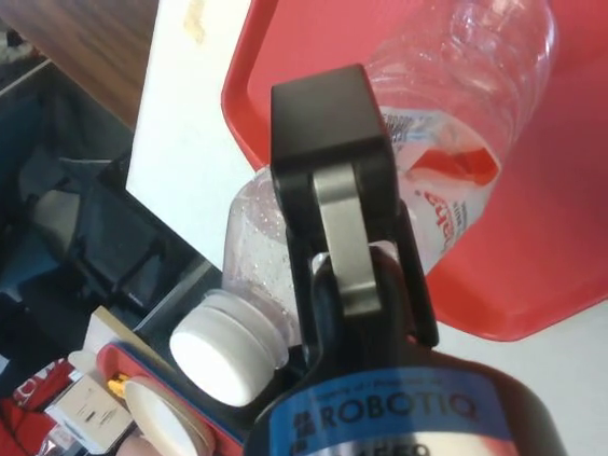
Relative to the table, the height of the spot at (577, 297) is 0.0 cm.
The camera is 27.8 cm above the table.
